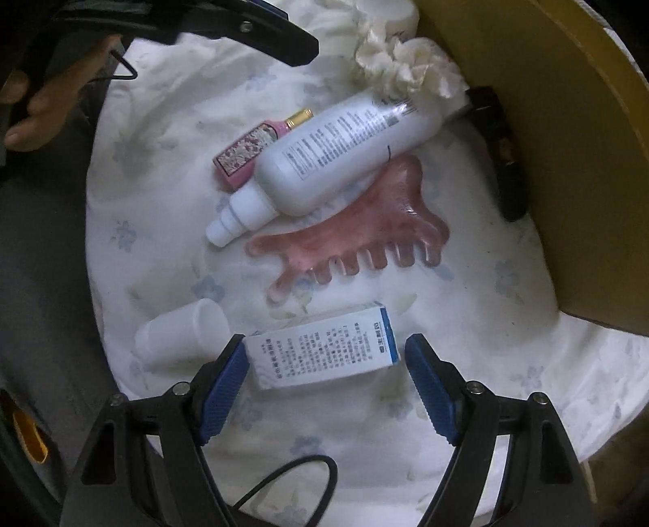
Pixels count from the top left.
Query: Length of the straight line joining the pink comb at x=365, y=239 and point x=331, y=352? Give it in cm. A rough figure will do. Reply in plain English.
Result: Estimated: 5 centimetres.
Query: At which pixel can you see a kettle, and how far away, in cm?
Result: This image doesn't seem to have a kettle in it.
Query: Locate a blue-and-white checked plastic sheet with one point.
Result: I can't find the blue-and-white checked plastic sheet in this picture.
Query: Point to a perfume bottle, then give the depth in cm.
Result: x=252, y=154, 10 centimetres
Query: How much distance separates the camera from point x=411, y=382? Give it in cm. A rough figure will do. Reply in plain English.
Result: Roughly 10 centimetres from the viewpoint.
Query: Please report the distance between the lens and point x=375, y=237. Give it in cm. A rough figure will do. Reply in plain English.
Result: Approximately 10 centimetres.
